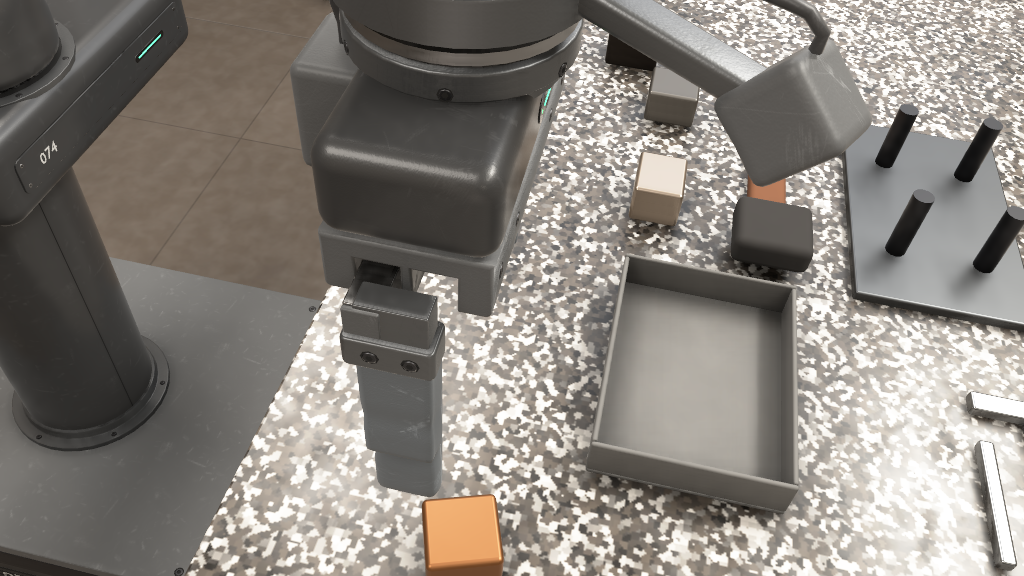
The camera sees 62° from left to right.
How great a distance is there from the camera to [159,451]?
1.10 m

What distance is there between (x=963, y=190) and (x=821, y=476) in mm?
299

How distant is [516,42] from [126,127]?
2.05 m

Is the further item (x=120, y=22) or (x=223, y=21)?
(x=223, y=21)

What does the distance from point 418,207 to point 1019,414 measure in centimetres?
45.9

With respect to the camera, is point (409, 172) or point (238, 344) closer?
point (409, 172)

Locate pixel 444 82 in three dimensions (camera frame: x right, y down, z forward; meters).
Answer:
(-0.016, -0.049, 0.205)

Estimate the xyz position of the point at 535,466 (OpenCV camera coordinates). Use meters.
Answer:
(0.013, 0.099, 0.478)

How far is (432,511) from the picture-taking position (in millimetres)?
427

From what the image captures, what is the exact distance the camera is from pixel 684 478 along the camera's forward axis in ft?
1.51

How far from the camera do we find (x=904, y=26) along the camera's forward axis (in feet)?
2.73

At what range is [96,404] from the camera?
1.07 metres

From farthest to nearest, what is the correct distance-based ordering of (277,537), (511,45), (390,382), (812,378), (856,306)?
(856,306), (812,378), (277,537), (390,382), (511,45)

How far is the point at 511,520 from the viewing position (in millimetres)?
455

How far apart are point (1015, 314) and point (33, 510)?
3.463 ft

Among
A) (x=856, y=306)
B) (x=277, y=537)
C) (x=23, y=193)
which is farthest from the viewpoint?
(x=23, y=193)

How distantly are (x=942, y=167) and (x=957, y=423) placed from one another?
24.5 centimetres

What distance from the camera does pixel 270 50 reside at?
2.26 m

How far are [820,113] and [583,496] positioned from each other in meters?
0.32

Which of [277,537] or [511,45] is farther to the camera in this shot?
[277,537]

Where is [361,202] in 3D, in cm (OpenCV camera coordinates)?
(-3.6, -2.0, 20.5)

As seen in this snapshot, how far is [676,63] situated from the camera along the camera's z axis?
200 millimetres

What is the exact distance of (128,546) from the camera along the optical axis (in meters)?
1.01
